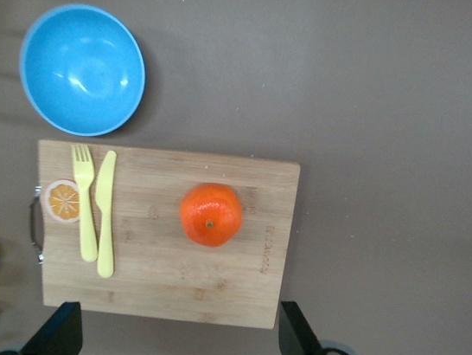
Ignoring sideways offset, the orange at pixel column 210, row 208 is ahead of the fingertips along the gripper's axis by twenty-one centimetres.
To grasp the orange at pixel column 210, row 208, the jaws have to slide right.
